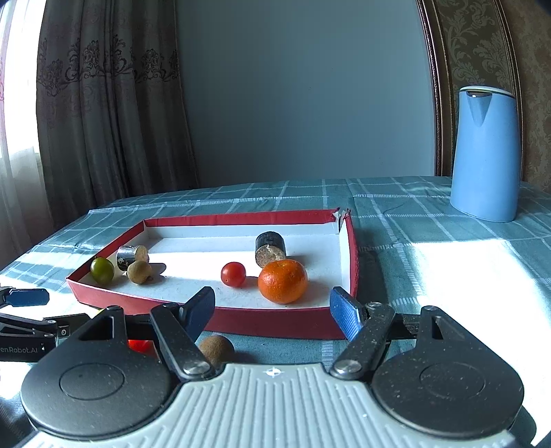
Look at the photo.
A robot computes the horizontal offset from the red cherry tomato at (232, 274) to the blue jug in image pixels, with x increasing rightward. Is that offset positive or negative? -> positive
Suppose the image is mirrored across its vertical midline. Is the blue jug then left or right of centre? -> left
A person stands in front of the camera, facing it. Which of their hands, left or right, is nearer to the cut green fruit at (102, 270)? -> right
Would moving the gripper rightward in the image take it from the red cherry tomato at (232, 274) toward the cut green fruit at (102, 270)? -> no
